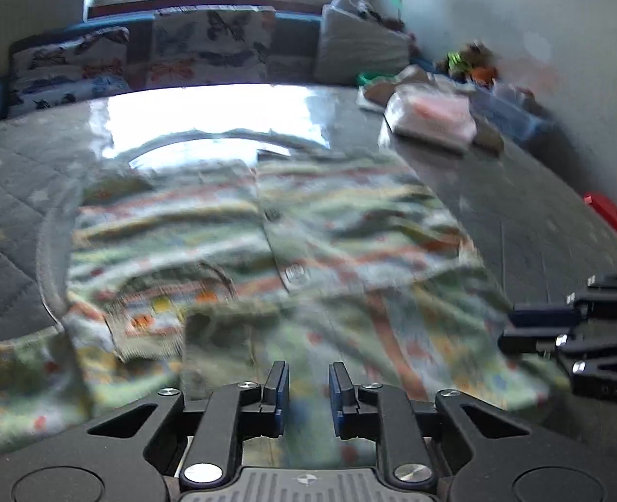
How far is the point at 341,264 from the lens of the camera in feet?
0.860

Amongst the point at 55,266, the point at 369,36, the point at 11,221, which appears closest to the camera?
the point at 55,266

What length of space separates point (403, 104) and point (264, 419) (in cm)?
49.8

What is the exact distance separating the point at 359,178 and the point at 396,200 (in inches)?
1.95

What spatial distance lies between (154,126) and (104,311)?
11.92 inches

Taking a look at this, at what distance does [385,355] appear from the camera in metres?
0.197

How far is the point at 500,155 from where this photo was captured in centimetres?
55.3

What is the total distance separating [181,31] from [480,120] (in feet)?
4.962

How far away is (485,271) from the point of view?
0.866 feet

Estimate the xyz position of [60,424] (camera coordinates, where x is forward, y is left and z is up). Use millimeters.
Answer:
(130, 122, -82)

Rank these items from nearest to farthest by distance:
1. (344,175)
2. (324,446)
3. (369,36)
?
(324,446), (344,175), (369,36)

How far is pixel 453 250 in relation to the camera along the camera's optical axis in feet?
0.946

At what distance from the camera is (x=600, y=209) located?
1.068m

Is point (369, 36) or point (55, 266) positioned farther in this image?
point (369, 36)

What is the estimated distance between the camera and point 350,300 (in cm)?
21.9

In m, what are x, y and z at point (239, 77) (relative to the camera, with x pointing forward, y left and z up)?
(1.640, 0.345, 0.876)

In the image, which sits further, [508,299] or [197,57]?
[197,57]

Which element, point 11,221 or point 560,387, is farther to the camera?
point 11,221

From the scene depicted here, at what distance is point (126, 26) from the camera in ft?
4.441

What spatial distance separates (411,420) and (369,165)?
339 mm

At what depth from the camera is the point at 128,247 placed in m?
0.244

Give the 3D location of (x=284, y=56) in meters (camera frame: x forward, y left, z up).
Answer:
(1.787, 0.134, 1.083)

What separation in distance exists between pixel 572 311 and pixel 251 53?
1.844 m
